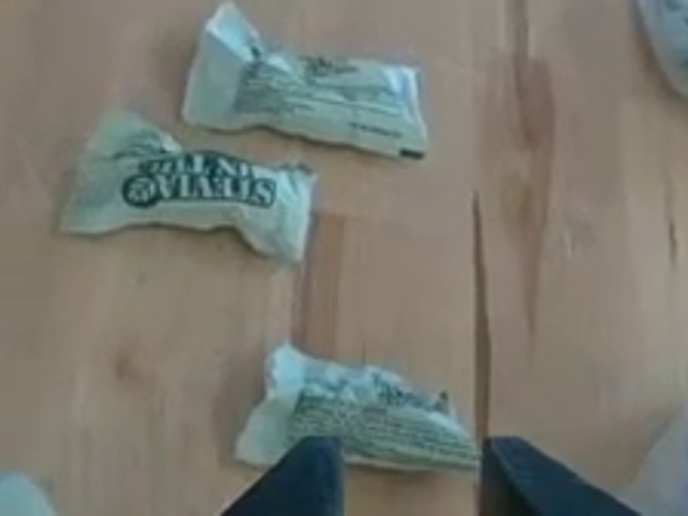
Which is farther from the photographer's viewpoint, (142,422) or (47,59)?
(47,59)

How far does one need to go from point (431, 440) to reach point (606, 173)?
0.339 feet

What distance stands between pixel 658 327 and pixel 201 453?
0.392 feet

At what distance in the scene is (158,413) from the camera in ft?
0.662

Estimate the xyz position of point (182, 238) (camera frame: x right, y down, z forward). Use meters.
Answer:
(-0.036, -0.004, 0.223)

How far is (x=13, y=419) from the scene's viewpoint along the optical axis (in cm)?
19.3

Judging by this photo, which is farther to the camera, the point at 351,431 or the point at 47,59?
the point at 47,59

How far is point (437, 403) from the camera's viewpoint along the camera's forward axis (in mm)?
208

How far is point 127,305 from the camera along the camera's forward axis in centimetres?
21.1

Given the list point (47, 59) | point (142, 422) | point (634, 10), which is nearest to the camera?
point (142, 422)

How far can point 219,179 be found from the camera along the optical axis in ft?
0.721

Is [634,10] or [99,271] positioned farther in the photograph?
[634,10]

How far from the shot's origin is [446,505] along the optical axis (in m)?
0.209

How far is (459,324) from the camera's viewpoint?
23.3 cm

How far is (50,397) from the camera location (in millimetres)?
197

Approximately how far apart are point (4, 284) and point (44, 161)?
0.032m

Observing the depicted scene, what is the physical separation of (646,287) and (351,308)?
0.080 meters

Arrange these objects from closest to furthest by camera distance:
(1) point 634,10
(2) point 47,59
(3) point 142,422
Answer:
1. (3) point 142,422
2. (2) point 47,59
3. (1) point 634,10

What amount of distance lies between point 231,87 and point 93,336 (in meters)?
0.071

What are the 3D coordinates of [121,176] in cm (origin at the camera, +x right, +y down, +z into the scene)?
(-4.8, -1.7, 21.8)

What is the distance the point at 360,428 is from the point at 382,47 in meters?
0.111

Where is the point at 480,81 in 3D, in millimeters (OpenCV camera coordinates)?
(36, -47, 272)

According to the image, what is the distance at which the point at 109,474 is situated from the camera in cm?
19.3
